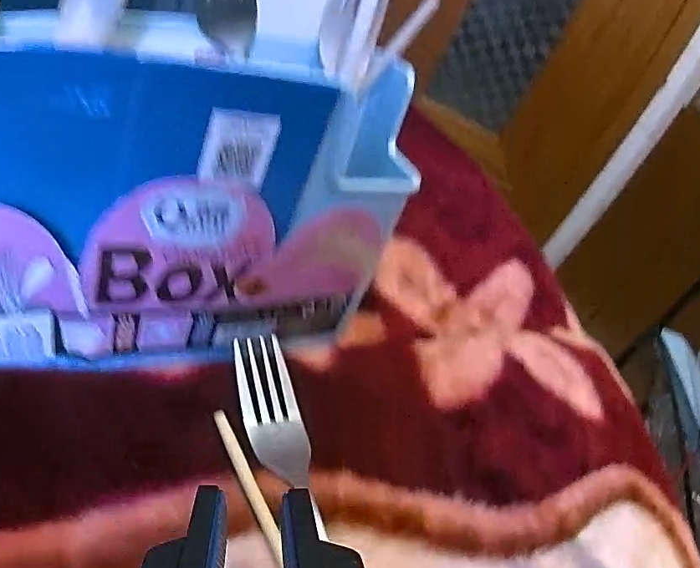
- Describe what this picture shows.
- A gripper is over a fork and a thin wooden stick on a dark red floral cloth, in front of a blue and pink box with utensils in it.
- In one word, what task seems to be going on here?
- Tidying
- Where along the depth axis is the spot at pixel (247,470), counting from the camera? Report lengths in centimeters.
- about 17.1 cm
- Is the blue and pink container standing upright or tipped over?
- Standing upright
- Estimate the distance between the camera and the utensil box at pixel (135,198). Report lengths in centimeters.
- about 13.6 cm
